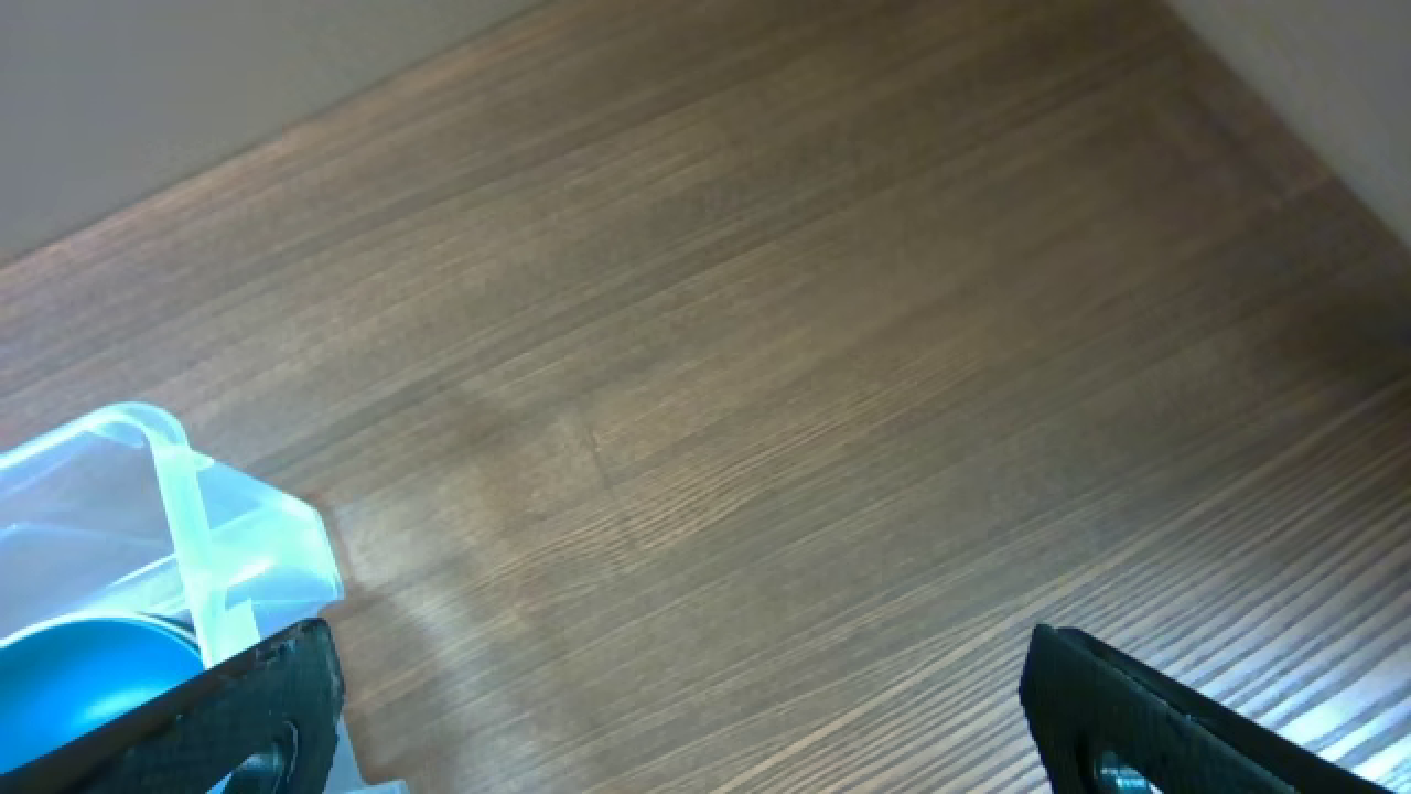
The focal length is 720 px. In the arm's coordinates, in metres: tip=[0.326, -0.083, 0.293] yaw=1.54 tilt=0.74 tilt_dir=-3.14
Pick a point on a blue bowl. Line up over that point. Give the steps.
Blue bowl: pixel (84, 664)
Spot straight below the gripper: (719, 631)
Offset right in the image ≈ -0.316 m
Offset up in the image ≈ -0.018 m
Image right, in the arm's axes = (cos(yaw), sin(yaw)) = (cos(1.54), sin(1.54)) = (0.031, 1.000)
Image up, in the arm's axes = (-sin(yaw), cos(yaw)) = (-1.000, 0.031)
Move = offset right · image right + offset up · image up = -0.316 · (0.031, 1.000) + (-0.018) · (-1.000, 0.031) = (0.008, -0.317) m
Target = tip + move = (0.326, -0.083) + (0.008, -0.317) = (0.334, -0.400) m
Length of the move = √(0.008² + (-0.317)²) = 0.317 m
Lined up before moving (within 0.02 m)? 0.317 ≥ 0.02, so no
